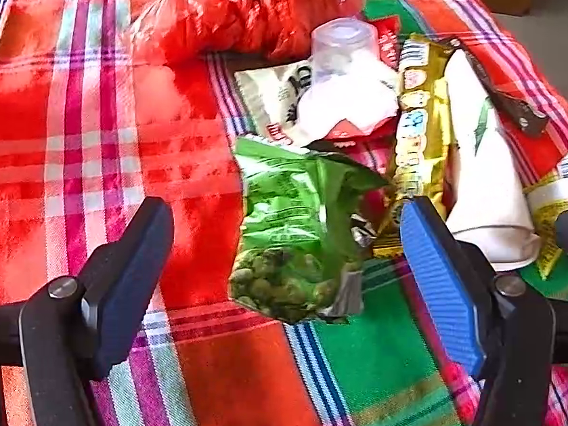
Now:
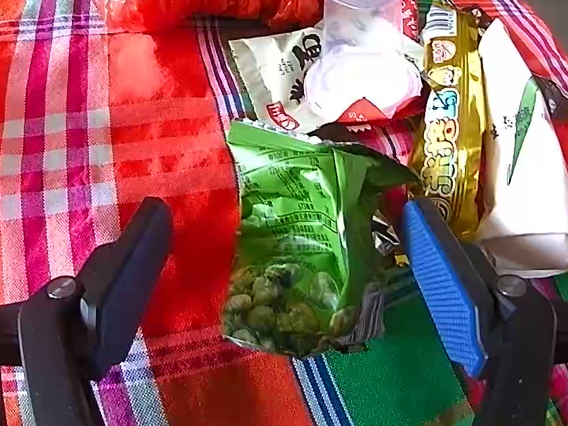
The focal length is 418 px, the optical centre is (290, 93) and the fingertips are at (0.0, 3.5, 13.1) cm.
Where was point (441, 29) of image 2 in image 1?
[414, 59]
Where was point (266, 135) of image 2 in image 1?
[264, 147]
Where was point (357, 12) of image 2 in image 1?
[341, 48]
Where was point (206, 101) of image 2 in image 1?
[216, 122]
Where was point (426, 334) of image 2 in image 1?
[401, 314]
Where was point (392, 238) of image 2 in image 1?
[370, 233]
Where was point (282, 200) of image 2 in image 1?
[278, 198]
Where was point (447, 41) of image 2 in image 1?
[418, 70]
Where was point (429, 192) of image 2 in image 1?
[400, 195]
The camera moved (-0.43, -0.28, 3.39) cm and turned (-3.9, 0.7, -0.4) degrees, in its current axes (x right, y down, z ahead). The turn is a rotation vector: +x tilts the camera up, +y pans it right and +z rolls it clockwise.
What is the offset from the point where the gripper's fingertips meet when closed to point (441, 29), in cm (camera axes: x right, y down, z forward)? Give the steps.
Same point in image 1: (414, 59)
Lens distortion: too large to triangulate
Estimated depth ≈ 16.7 cm
Right of the camera ≈ 6.4 cm
Down from the camera ≈ -2.7 cm
Offset = (right, down, depth) − fingertips = (6.4, -2.7, 16.7) − (0.0, 3.5, 13.1) = (6.4, -6.2, 3.6) cm
Would the fingertips close on that exact spot? no
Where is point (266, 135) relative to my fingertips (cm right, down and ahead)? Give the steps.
Same point in image 1: (264, 147)
Lens distortion: too large to triangulate
Estimated depth ≈ 12.1 cm
Right of the camera = (x − centre x) × depth / focal length = (266 − 290) × 12.1 / 418 = -0.7 cm
Down from the camera = (y − centre y) × depth / focal length = (135 − 93) × 12.1 / 418 = 1.2 cm
Offset = (right, down, depth) − fingertips = (-0.7, 1.2, 12.1) − (0.0, 3.5, 13.1) = (-0.7, -2.3, -1.0) cm
Would the fingertips close on that exact spot? no
